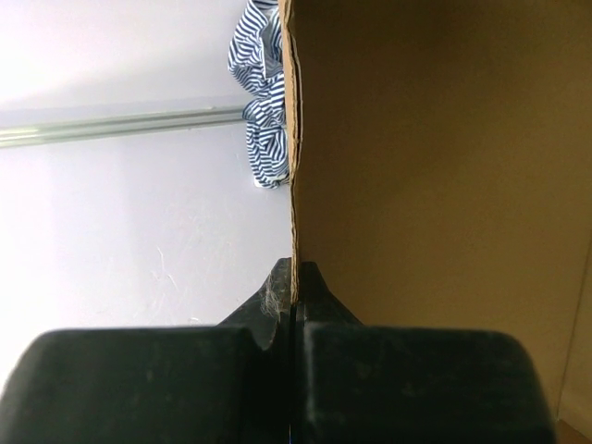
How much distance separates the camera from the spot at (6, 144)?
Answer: 71.7 cm
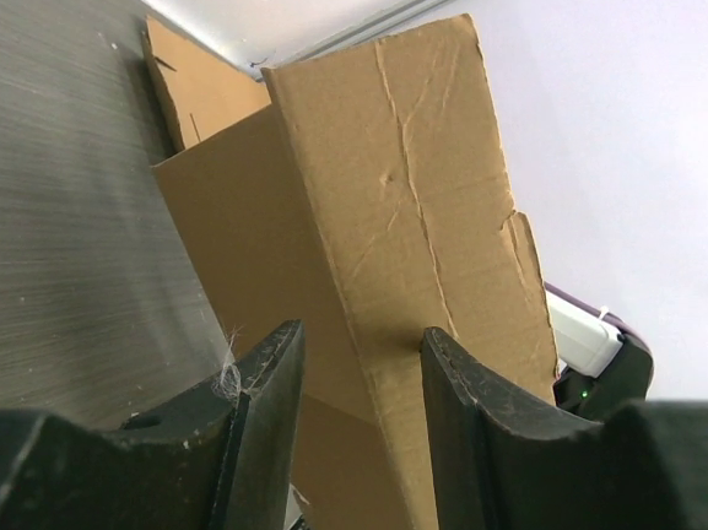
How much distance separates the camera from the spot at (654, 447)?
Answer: 3.5 cm
